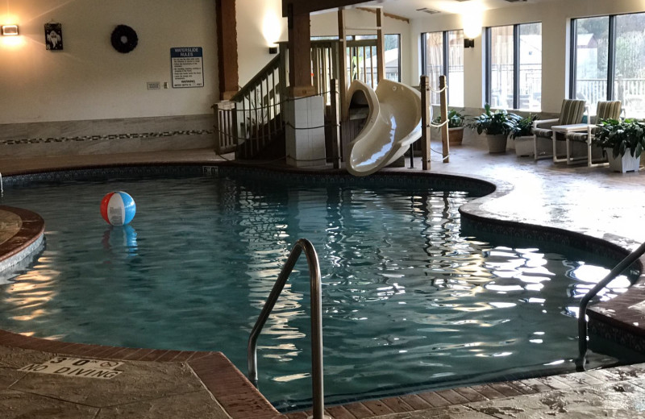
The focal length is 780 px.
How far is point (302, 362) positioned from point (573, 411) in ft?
5.95

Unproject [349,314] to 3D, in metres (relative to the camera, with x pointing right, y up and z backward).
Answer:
(0.19, -0.73, -5.45)

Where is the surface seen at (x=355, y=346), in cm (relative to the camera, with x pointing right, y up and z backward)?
(20, -84, -482)

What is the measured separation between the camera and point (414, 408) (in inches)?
133

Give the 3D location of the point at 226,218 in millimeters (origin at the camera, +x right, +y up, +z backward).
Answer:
(-1129, -110, -9234)

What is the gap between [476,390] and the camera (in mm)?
3602

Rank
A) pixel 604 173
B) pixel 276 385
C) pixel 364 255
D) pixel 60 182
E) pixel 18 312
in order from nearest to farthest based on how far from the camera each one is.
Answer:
pixel 276 385 → pixel 18 312 → pixel 364 255 → pixel 604 173 → pixel 60 182

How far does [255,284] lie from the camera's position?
6.33 metres

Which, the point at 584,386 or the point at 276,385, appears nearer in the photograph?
the point at 584,386

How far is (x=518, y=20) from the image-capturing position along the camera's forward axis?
45.2 feet

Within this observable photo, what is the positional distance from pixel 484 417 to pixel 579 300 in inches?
108

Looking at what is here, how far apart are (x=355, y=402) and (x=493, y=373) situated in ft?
3.14

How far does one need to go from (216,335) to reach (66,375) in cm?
148

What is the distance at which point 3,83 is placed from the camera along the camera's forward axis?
14984mm

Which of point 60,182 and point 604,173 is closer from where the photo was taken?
point 604,173

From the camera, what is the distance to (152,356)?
405 cm

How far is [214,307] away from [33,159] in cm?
1041

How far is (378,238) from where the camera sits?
7809mm

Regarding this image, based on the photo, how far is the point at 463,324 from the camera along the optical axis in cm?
514

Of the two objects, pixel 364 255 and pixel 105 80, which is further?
pixel 105 80

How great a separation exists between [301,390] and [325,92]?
9.16 m

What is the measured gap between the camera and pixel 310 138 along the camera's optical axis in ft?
41.5

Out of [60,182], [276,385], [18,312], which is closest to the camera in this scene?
[276,385]
